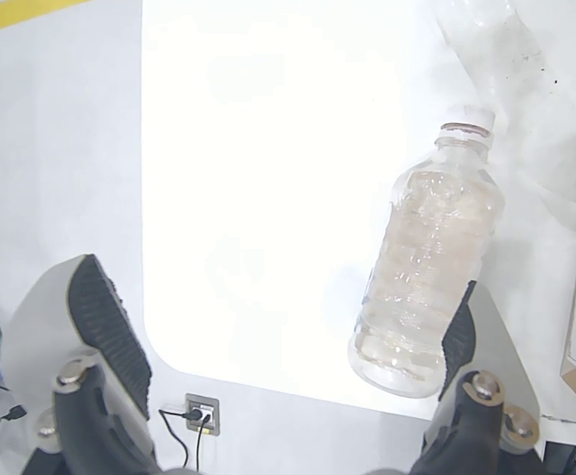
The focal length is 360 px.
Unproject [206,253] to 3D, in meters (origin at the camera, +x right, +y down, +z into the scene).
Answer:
(-0.073, 0.015, 0.319)

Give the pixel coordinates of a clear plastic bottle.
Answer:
[425, 266]

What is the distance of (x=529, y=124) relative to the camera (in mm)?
238

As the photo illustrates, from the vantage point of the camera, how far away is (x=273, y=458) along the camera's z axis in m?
0.949

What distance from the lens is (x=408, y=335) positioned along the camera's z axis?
0.209 meters

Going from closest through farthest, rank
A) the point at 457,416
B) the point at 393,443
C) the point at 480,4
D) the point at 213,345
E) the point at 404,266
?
the point at 457,416, the point at 404,266, the point at 480,4, the point at 213,345, the point at 393,443

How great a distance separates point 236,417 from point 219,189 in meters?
0.878

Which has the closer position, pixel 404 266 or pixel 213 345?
pixel 404 266

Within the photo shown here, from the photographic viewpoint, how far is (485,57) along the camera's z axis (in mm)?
246

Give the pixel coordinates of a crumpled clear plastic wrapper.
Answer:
(485, 35)

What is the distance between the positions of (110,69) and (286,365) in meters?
1.128

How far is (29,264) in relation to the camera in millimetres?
1213

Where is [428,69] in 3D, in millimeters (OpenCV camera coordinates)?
(99, -119, 258)

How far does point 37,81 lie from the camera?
46.46 inches

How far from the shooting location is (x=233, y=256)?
0.310m

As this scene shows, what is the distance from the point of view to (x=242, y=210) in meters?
0.306

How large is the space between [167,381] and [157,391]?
57 mm

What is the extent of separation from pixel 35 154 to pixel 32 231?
26.2 cm

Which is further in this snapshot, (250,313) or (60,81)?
(60,81)
